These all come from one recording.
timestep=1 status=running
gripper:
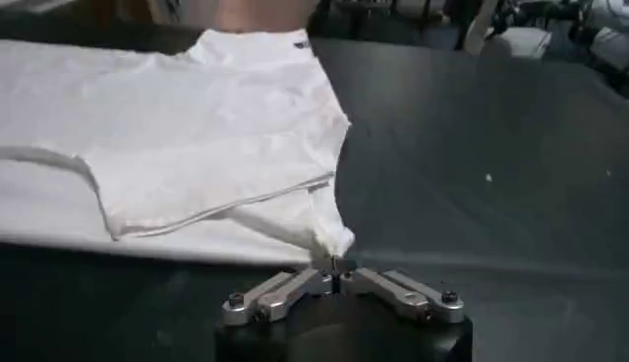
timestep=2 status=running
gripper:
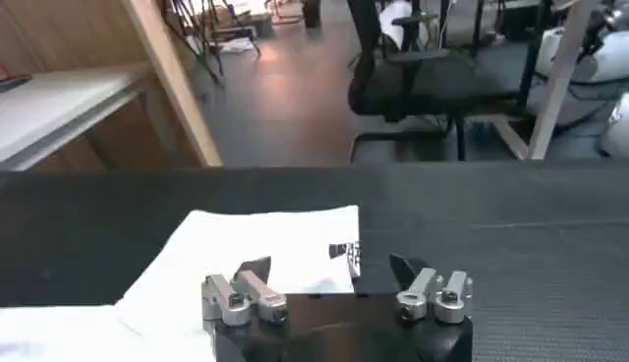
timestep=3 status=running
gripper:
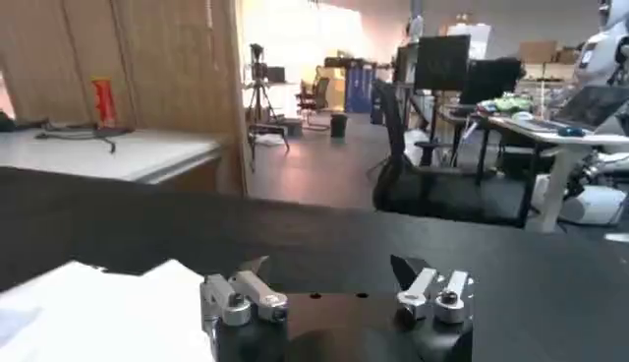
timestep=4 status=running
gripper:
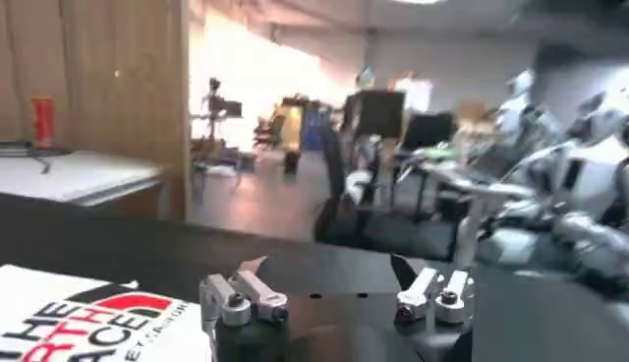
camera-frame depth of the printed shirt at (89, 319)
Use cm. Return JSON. {"estimate_cm": 35.9}
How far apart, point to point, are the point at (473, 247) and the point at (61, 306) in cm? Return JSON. {"estimate_cm": 174.1}
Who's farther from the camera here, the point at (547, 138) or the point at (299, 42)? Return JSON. {"estimate": "point at (299, 42)"}
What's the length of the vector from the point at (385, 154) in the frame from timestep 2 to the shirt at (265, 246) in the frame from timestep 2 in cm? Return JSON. {"estimate_cm": 148.1}
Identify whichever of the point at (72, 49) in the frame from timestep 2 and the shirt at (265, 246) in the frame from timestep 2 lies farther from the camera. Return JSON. {"estimate": "point at (72, 49) in the frame from timestep 2"}
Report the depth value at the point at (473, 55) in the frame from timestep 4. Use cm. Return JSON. {"estimate_cm": 637.2}
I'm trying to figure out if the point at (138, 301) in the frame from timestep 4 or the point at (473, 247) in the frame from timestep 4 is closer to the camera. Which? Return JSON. {"estimate": "point at (138, 301) in the frame from timestep 4"}
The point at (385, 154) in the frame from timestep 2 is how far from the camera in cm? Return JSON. {"estimate_cm": 170.2}
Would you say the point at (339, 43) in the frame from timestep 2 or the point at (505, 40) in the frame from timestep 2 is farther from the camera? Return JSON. {"estimate": "point at (339, 43) in the frame from timestep 2"}
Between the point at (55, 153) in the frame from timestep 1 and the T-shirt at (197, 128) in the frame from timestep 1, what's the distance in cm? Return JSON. {"estimate_cm": 13.1}
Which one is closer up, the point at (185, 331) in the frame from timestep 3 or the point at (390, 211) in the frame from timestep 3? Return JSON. {"estimate": "point at (185, 331) in the frame from timestep 3"}
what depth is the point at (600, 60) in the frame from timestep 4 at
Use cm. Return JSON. {"estimate_cm": 609.9}
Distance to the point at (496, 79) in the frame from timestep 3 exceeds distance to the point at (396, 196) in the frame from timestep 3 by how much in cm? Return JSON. {"estimate_cm": 211.0}
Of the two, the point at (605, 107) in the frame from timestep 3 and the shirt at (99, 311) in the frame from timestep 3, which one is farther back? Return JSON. {"estimate": "point at (605, 107) in the frame from timestep 3"}
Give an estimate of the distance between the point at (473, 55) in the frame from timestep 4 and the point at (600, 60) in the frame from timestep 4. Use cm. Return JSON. {"estimate_cm": 235.4}
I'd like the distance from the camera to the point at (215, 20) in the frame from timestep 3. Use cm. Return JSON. {"estimate_cm": 129.5}
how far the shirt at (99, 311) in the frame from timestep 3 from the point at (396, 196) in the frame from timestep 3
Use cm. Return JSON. {"estimate_cm": 132.5}
